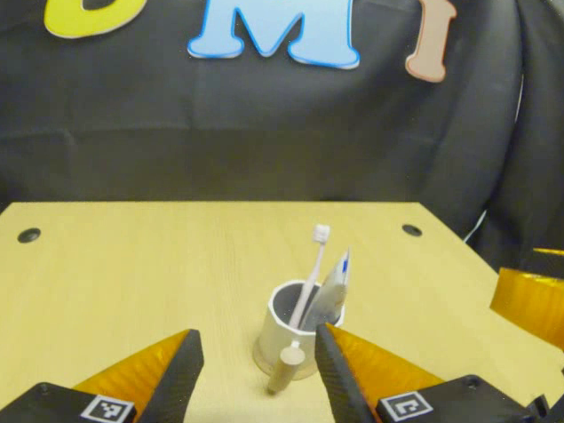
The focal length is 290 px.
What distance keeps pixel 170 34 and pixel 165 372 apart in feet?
1.756

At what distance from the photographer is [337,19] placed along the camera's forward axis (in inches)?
16.57

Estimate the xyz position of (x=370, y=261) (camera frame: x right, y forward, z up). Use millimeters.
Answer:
(128, 387, -80)

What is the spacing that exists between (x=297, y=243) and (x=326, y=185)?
0.237 metres

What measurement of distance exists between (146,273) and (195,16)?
47.7 centimetres

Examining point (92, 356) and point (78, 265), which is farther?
point (78, 265)

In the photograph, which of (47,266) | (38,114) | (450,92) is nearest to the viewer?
(47,266)

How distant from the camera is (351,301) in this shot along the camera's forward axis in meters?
0.310

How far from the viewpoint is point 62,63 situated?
342 mm

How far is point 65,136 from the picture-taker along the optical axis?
0.419m

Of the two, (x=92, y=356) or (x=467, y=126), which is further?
(x=467, y=126)

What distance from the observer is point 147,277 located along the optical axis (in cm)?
29.4

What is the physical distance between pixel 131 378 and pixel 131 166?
20.03 inches

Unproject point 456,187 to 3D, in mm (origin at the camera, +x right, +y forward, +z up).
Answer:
(456, 636, 74)

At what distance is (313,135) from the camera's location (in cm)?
53.9

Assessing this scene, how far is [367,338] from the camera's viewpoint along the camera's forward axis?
26.2 cm

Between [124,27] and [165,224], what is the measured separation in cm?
41.2

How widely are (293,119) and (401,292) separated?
386 mm

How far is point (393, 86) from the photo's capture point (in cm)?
51.7

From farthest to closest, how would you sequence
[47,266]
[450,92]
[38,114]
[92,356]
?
[450,92]
[38,114]
[47,266]
[92,356]

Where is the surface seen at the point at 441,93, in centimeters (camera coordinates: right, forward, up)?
(36.9, 51.9, 30.0)

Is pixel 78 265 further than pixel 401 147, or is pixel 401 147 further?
pixel 401 147

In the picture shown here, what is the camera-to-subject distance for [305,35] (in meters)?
0.429
